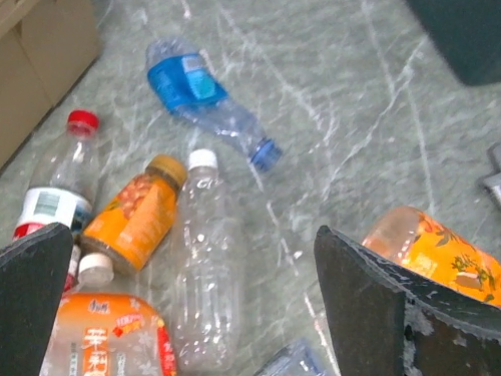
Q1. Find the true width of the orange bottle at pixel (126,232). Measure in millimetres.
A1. Roughly 57 millimeters.

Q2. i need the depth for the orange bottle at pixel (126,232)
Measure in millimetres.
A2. Roughly 379 millimeters.

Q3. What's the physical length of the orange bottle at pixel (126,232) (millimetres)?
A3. Roughly 116 millimeters.

